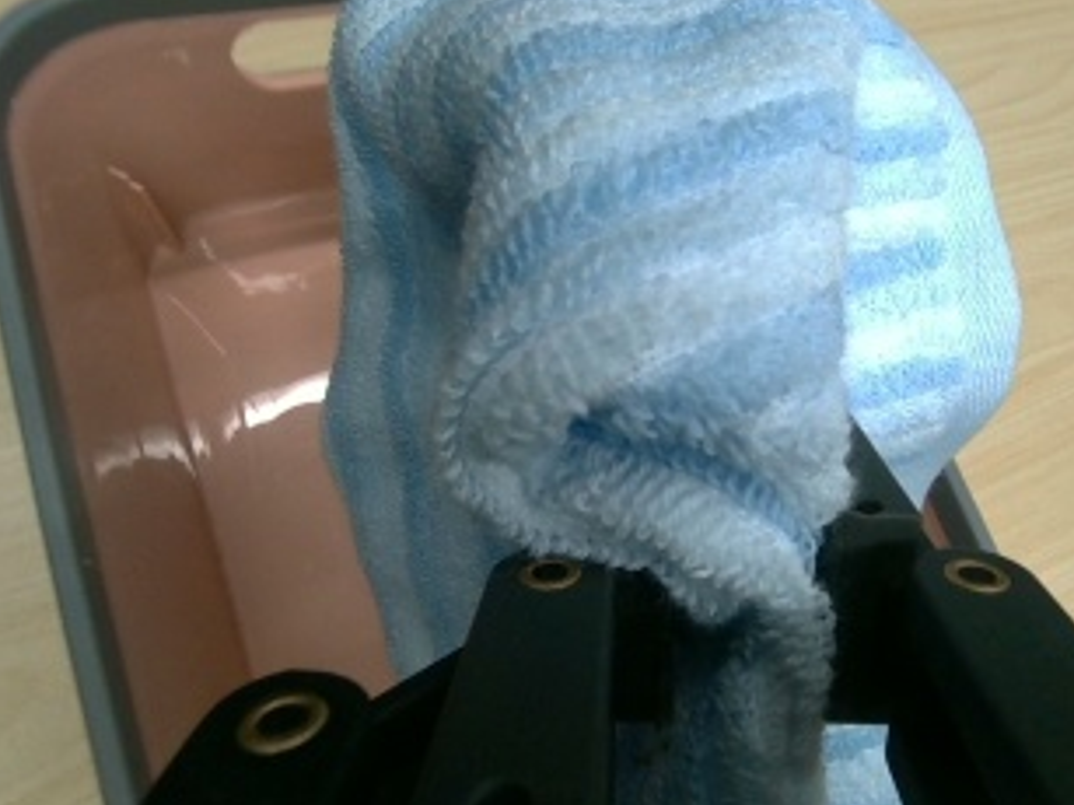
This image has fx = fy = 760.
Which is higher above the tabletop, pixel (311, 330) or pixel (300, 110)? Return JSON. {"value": "pixel (300, 110)"}
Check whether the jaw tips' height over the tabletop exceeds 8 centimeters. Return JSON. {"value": true}
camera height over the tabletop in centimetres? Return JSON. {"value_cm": 25.0}
